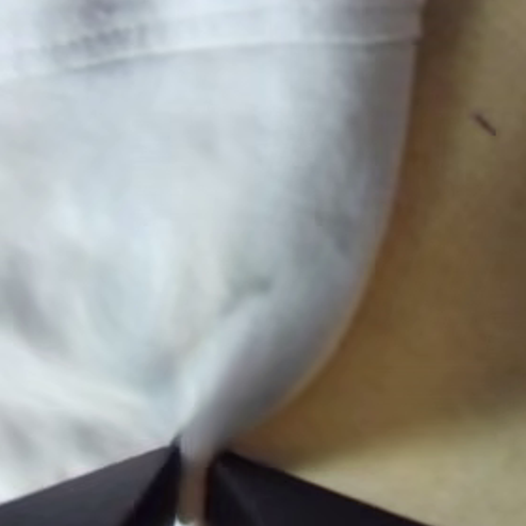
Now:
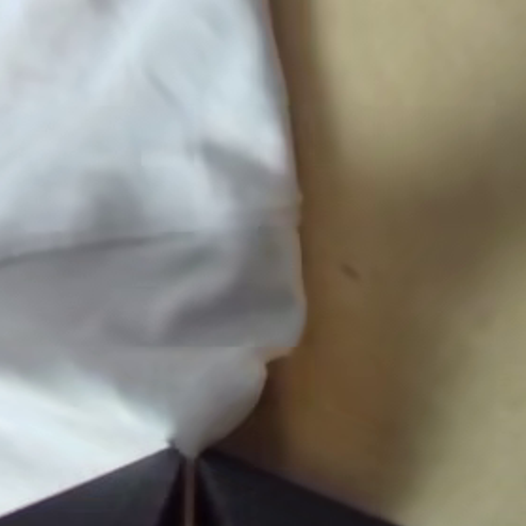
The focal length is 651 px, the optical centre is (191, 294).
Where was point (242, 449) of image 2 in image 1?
[281, 393]
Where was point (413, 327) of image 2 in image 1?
out of view
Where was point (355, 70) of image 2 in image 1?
out of view
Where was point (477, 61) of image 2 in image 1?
out of view
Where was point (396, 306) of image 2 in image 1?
out of view
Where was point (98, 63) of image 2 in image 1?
out of view
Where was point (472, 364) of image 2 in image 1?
out of view
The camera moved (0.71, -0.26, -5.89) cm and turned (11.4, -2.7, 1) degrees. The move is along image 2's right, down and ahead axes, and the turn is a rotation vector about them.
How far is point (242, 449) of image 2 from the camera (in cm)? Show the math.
Match in image 1: (281, 393)
Lens distortion: small
Without the rotation = (281, 393) rotated by (-11.4, 2.7, -1) degrees = (321, 531)
Disparity in y = 531 - 449 = 82 px
Pixels from centre = 531 - 294 = 237 px
Depth = (focal length × move down - pixels from centre × move ahead) / disparity = (651 × (-0.26) - 237 × (-5.89)) / 82 = (-169.26 - (-1395.93)) / 82 = 1226.67 / 82 = 15.0 cm
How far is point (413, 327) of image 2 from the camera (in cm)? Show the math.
Match in image 1: out of view, so can't triangulate
Estimated depth ≈ 13.3 cm
